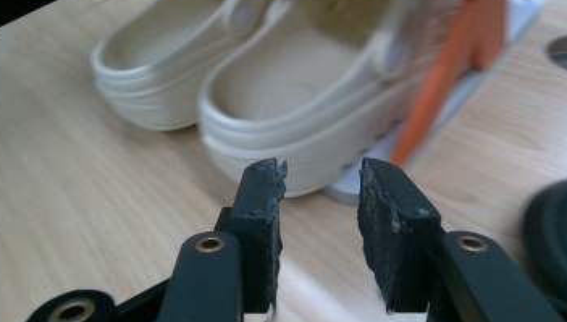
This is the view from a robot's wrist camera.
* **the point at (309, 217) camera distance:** 20.5 cm
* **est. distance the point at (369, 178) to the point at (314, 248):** 10.3 cm
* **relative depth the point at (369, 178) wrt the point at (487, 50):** -11.9 cm
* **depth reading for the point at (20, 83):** 36.0 cm
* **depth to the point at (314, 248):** 19.2 cm
